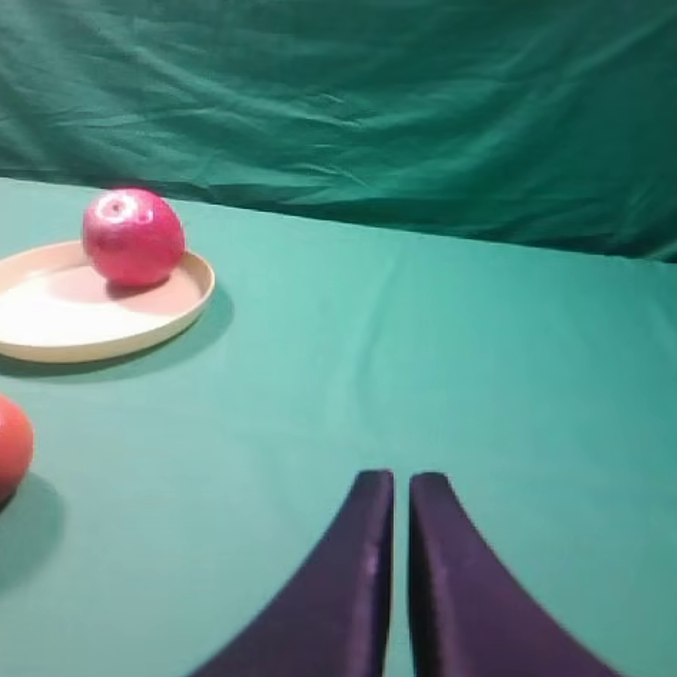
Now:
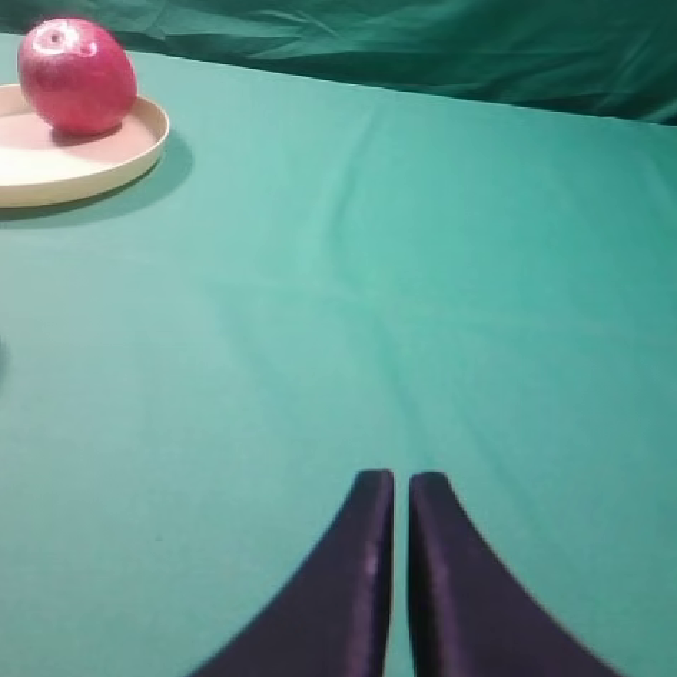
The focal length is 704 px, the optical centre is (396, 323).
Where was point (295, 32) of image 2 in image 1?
[326, 181]
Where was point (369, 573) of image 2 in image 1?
on the gripper
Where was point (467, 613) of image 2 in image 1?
on the gripper
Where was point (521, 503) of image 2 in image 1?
out of view
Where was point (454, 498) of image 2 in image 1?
on the gripper
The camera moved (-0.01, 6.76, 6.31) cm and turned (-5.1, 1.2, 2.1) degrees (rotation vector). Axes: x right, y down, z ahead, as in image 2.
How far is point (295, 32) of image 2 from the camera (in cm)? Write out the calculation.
Match in image 1: (326, 181)
Lens distortion: small
Without the rotation = (326, 181) rotated by (5.1, -1.2, -2.1) degrees = (303, 117)
Disparity in y = 117 - 32 = 85 px
Pixels from centre = 117 - 323 = -206 px
Depth = (focal length * move down - pixels from centre * move ahead) / disparity = (704 * 6.76 - (-206) * 6.31) / 85 = (4759.04 - (-1299.86)) / 85 = 6058.9 / 85 = 71.3 cm
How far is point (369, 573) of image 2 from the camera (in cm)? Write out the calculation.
Match in image 1: it moves with the camera, so can't triangulate
Depth ~ 8.5 cm
